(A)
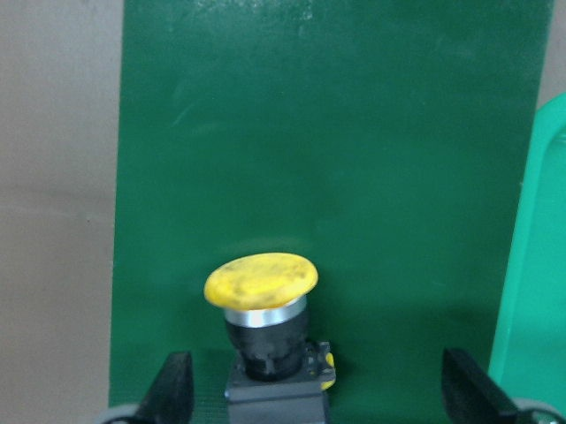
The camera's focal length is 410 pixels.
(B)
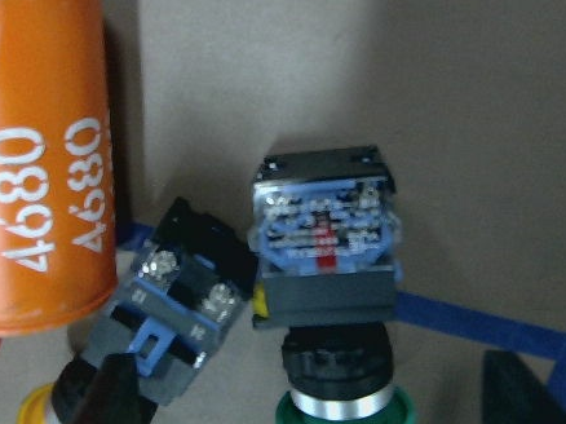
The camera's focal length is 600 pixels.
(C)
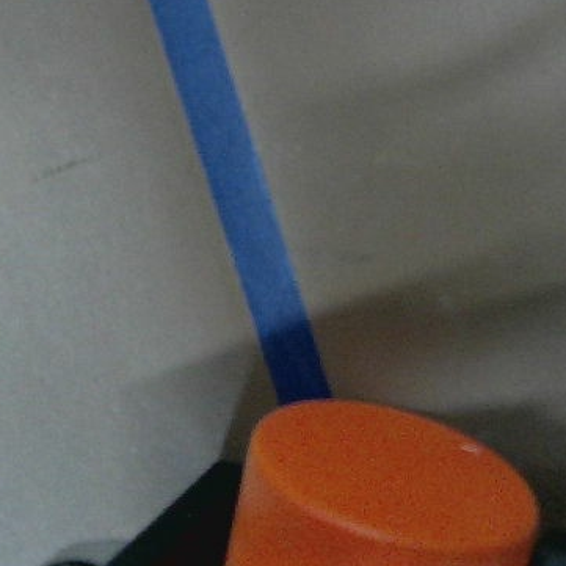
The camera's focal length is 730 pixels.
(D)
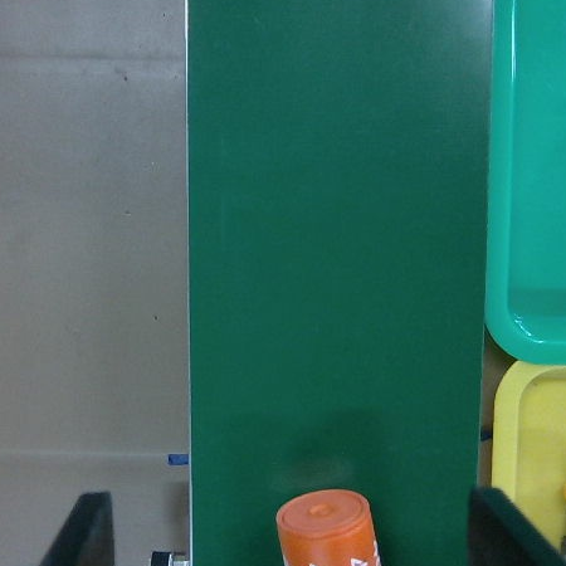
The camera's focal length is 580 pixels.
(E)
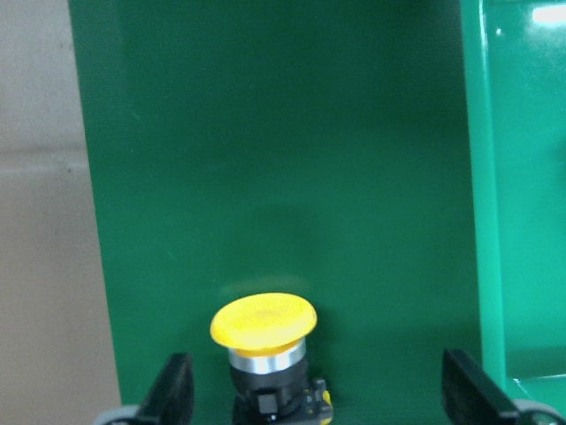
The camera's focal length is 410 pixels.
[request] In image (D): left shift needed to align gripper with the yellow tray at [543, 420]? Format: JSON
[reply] {"value": false}
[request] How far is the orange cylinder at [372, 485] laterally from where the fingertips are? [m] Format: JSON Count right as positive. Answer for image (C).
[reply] {"right_m": -0.006}
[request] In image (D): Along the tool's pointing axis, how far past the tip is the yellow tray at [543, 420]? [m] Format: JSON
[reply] {"value_m": 0.202}
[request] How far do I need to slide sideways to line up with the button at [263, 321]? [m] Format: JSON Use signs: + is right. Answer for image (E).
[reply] {"right_m": -0.020}
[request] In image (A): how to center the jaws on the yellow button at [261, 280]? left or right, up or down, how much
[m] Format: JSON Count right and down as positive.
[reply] {"right_m": -0.020, "down_m": -0.036}
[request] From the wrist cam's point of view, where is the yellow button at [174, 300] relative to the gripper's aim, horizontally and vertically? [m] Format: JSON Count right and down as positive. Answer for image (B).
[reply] {"right_m": -0.035, "down_m": -0.021}
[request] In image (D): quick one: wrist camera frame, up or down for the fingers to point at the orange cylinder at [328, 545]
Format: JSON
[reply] {"value": "down"}
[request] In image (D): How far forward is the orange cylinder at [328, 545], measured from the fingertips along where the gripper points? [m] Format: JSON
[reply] {"value_m": 0.091}
